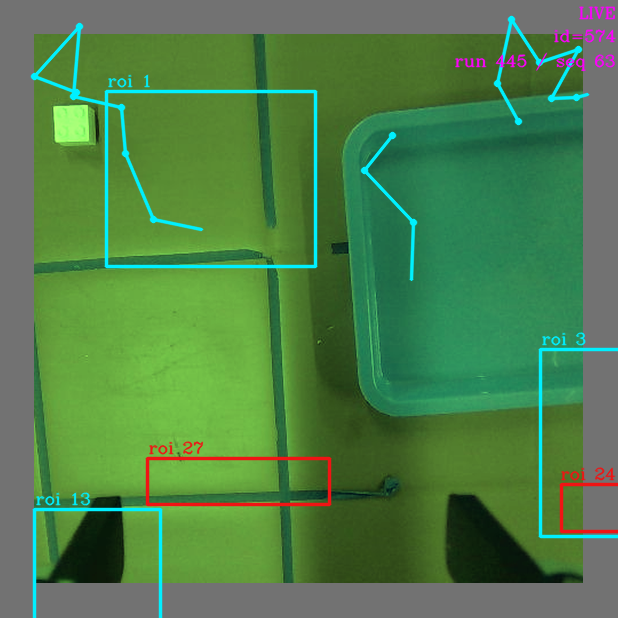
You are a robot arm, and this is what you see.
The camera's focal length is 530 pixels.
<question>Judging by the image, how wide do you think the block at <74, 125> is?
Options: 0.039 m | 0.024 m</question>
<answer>0.039 m</answer>
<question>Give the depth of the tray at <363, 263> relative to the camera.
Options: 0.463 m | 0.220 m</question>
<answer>0.463 m</answer>
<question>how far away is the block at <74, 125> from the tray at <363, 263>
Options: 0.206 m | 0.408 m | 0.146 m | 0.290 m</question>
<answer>0.290 m</answer>
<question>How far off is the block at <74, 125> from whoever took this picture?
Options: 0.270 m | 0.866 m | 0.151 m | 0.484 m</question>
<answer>0.484 m</answer>
